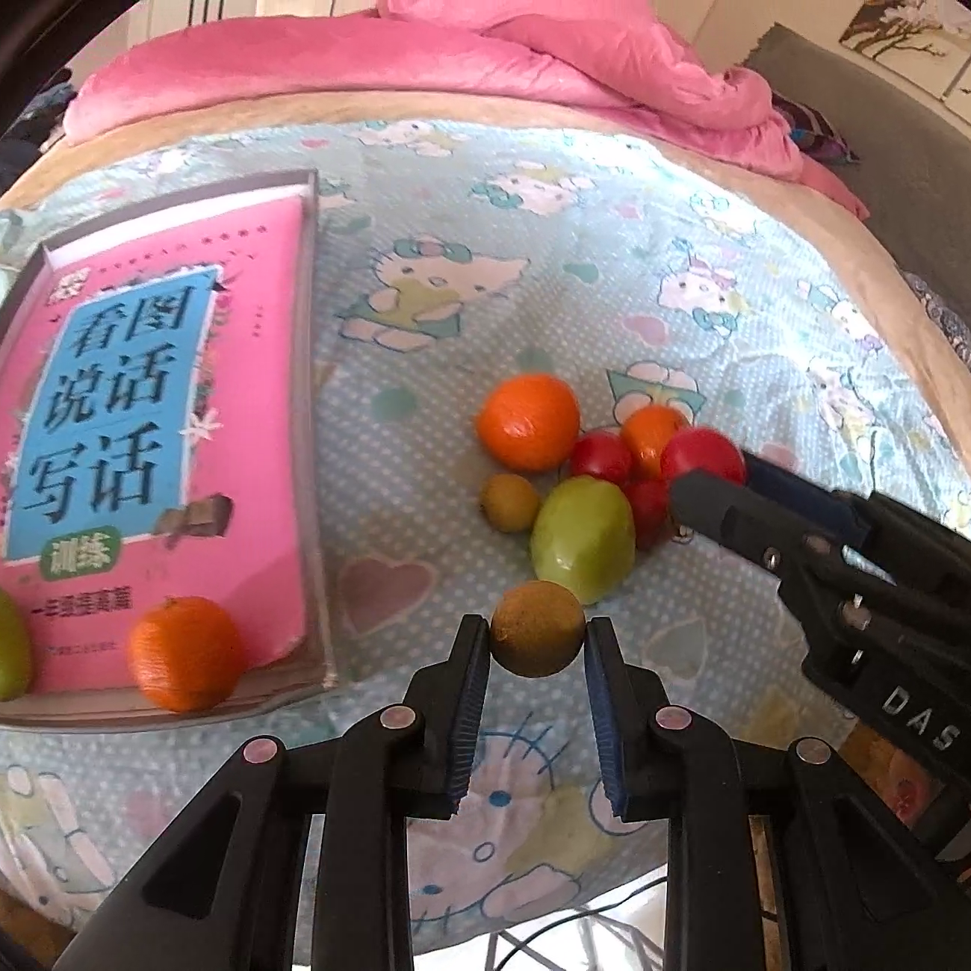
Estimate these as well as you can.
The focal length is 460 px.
| the small brown fruit_width | 2.4cm |
| the small brown fruit depth from viewpoint | 11.0cm |
